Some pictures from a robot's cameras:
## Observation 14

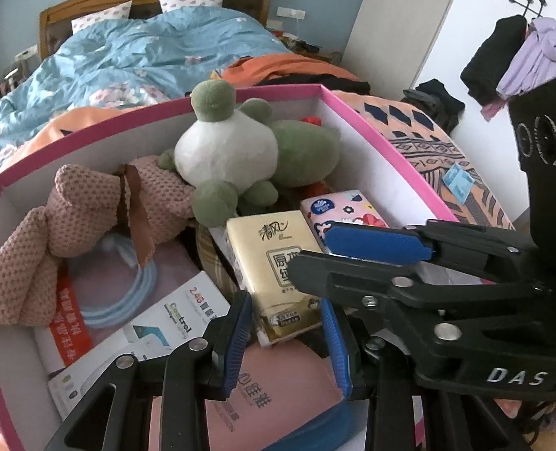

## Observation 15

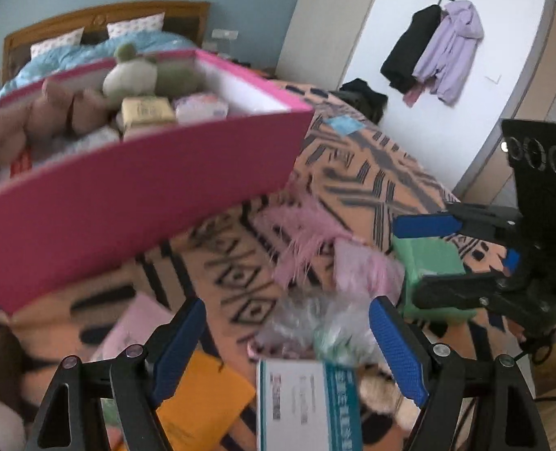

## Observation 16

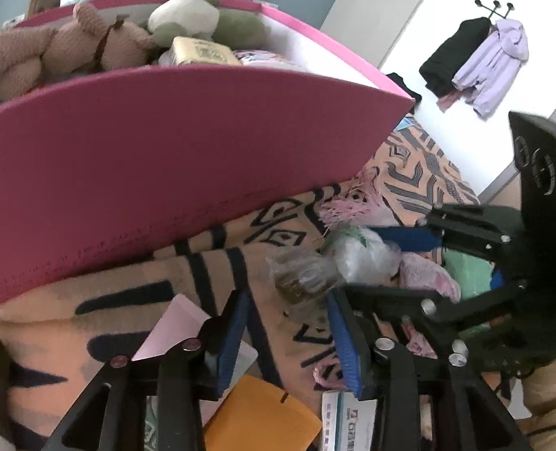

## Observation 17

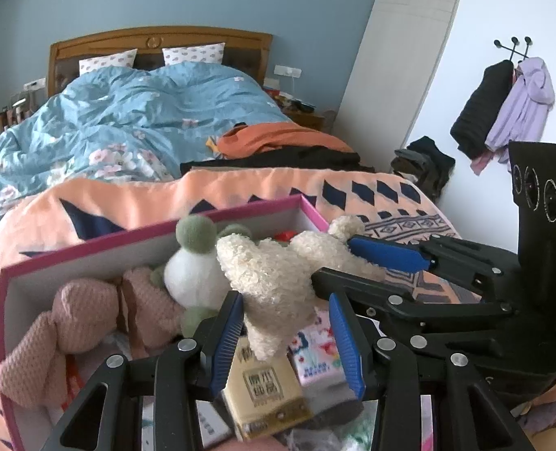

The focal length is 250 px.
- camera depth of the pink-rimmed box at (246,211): 8.5 inches
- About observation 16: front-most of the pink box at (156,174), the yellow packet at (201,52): The pink box
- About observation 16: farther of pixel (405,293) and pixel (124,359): Pixel (405,293)
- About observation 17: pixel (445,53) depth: 44.8 inches
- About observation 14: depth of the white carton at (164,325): 4.8 inches
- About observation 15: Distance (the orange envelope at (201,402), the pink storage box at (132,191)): 5.2 inches
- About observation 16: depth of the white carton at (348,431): 3.6 inches
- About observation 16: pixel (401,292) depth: 4.2 inches
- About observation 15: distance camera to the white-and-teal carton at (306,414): 4.6 inches
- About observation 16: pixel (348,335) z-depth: 3.2 inches
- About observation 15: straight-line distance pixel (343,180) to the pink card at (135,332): 12.0 inches
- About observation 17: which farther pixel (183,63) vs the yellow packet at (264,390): Pixel (183,63)
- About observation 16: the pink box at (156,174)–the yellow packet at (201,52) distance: 4.8 inches
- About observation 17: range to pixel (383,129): 71.4 inches
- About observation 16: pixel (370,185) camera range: 9.4 inches
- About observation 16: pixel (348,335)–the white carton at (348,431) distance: 2.6 inches
